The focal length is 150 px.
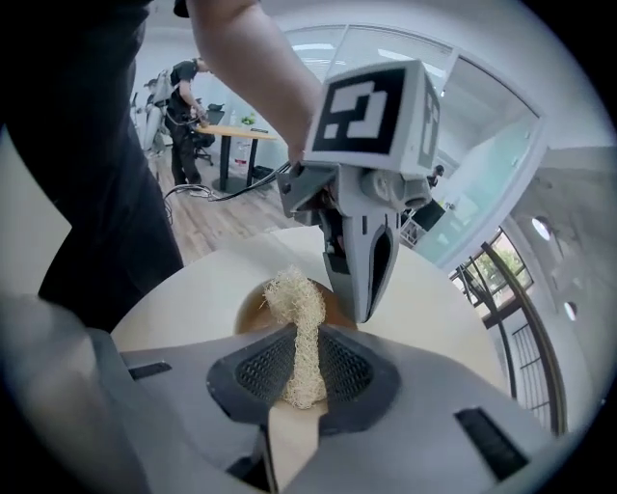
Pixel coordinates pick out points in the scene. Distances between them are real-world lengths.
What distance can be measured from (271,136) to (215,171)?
3.372 feet

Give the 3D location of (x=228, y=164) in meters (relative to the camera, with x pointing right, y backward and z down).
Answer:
(-0.965, -1.453, -1.019)

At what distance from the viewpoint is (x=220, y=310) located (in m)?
0.147

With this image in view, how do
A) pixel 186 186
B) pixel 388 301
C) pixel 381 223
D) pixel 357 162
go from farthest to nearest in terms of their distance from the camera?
pixel 186 186, pixel 388 301, pixel 381 223, pixel 357 162

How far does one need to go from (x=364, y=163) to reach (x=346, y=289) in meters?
0.104

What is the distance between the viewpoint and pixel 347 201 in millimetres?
102

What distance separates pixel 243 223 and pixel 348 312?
1395 mm

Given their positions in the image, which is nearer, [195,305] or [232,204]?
[195,305]

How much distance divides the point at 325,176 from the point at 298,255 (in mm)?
161

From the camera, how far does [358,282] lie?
0.121 meters

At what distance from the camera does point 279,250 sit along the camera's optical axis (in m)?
0.241

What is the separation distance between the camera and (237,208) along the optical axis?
1.434m

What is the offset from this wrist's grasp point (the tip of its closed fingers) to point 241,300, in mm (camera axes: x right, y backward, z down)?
(-76, -58, 9)

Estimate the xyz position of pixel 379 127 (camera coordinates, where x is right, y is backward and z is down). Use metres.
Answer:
(0.048, -0.076, -0.084)

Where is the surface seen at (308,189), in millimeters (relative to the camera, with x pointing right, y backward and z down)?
(-1, -115, -50)

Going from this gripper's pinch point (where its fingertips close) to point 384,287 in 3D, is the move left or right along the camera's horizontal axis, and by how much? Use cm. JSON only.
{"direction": "right", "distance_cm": 8.8}

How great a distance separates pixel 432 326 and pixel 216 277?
15.95 inches

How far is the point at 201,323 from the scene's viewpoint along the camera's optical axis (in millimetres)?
129

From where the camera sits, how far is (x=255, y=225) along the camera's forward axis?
1355 millimetres

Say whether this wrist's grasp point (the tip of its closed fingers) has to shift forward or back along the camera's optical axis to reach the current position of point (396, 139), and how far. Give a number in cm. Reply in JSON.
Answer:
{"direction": "back", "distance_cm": 3.3}

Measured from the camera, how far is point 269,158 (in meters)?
1.971

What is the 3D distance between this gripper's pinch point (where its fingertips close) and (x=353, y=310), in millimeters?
56

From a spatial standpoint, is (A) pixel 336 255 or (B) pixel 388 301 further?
(B) pixel 388 301

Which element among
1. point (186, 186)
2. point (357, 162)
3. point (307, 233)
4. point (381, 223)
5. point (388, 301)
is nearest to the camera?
point (357, 162)

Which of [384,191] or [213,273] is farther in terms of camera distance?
[213,273]

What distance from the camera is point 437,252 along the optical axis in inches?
51.89

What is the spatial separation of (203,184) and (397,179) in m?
2.108
